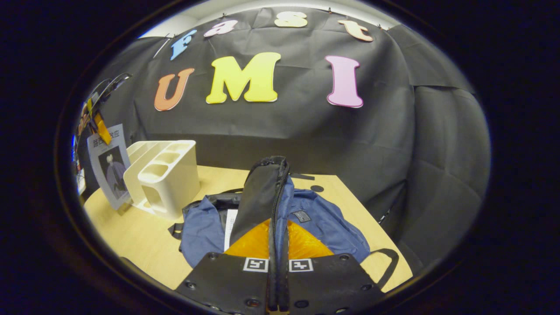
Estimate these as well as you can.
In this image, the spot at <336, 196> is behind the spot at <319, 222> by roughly 20.4 cm.
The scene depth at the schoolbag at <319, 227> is 28.6 cm.
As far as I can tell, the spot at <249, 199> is 16.2 cm from the camera.
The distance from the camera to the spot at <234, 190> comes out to 44.4 cm.
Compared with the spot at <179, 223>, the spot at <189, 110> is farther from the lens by 31.0 cm.
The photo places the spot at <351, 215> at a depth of 39.2 cm.
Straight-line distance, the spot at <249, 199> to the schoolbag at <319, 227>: 20.5 cm.
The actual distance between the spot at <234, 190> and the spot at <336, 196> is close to 36.5 cm.
